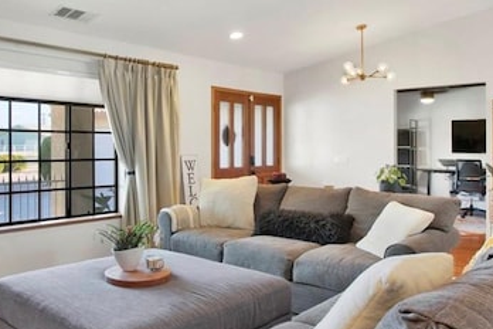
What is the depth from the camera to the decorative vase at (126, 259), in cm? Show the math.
Opposite edges: (113, 257), (143, 257)
True span parallel to the image plane ≈ 17.5 cm
Span in pixels = 143 - 113 = 30 px
Focal length ≈ 460 px
Distance = focal length * true span / span in pixels = 460 * 17.5 / 30 = 268.3 cm
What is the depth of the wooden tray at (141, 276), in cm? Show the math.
Opposite edges: (103, 275), (170, 277)
True span parallel to the image plane ≈ 38.0 cm
Span in pixels = sqrt((170 - 103)^2 + (277 - 275)^2) = 67 px
Distance = focal length * true span / span in pixels = 460 * 38.0 / 67 = 260.9 cm
